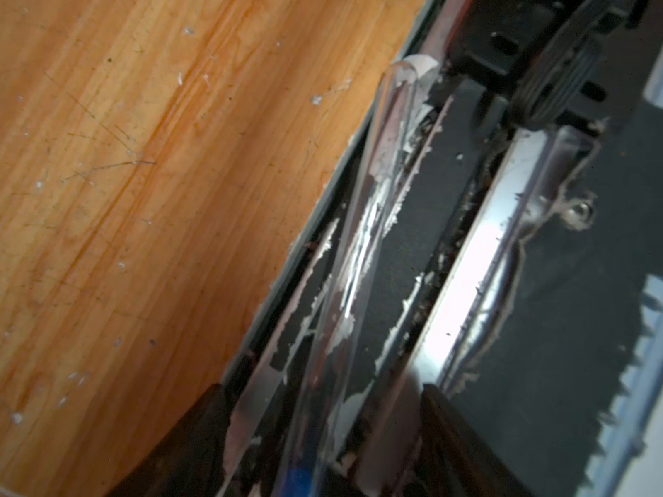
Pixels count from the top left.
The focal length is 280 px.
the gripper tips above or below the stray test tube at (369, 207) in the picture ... Below.
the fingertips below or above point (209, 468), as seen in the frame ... Above.
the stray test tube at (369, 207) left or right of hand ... Right.
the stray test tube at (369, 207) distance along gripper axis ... 38 mm.
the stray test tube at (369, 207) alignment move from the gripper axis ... Right: 17 mm, up: 51 mm.
